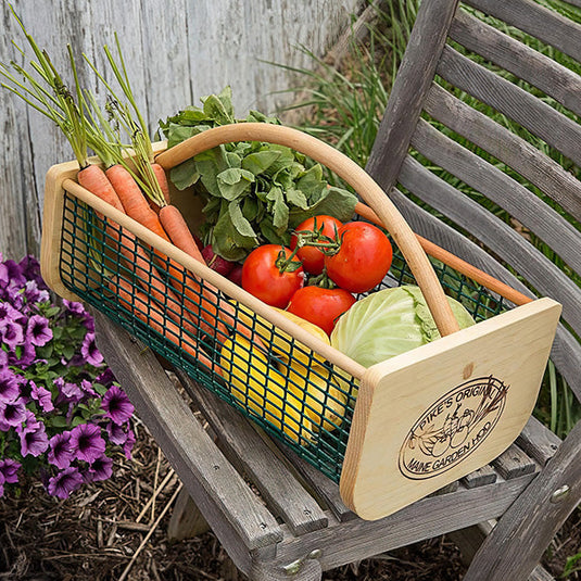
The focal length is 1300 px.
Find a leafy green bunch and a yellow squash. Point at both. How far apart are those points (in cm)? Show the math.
Leafy green bunch: pixel (249, 182), depth ≈ 136.0 cm
Yellow squash: pixel (263, 389), depth ≈ 125.0 cm
Gap in the image plane ≈ 20.9 cm
Depth gap = 136.0 - 125.0 = 11.0 cm
Total distance = √(gap in the image plane² + depth gap²) = √(20.9² + 11.0²) = 23.6 cm
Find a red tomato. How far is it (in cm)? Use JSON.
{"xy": [360, 257], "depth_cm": 129.5}
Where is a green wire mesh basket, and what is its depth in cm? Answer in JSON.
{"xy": [285, 350], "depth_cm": 122.6}
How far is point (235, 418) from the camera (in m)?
1.33
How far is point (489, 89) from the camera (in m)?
1.49
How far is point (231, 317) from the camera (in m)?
1.23
